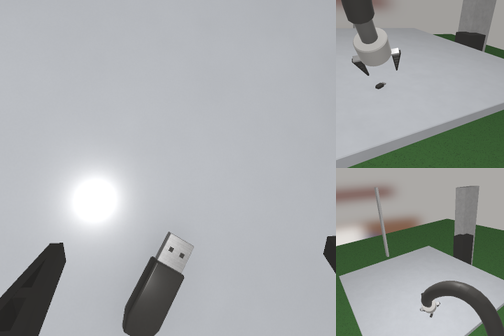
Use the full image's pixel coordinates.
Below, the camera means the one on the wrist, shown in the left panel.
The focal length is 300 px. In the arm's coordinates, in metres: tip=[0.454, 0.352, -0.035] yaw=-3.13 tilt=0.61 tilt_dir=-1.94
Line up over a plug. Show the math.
Plug: pixel (157, 289)
Spot straight below the gripper: (164, 231)
Error right in the picture ~ -0.006 m
Error up in the picture ~ -0.020 m
Picture right, in the arm's axes = (cos(yaw), sin(yaw)) = (cos(-3.13), sin(-3.13)) = (-1.000, -0.012)
Picture up, in the arm's axes = (-sin(yaw), cos(yaw)) = (0.012, -1.000)
Move = error right * picture right + error up * picture up = -0.006 * (-1.000, -0.012) + (-0.020) * (0.012, -1.000) = (0.006, 0.020) m
Target = tip + move = (0.454, 0.352) + (0.006, 0.020) = (0.460, 0.372) m
Distance to move = sqrt(0.006**2 + 0.020**2) = 0.021 m
Already lined up (within 0.02 m)? 0.021 >= 0.02, so no
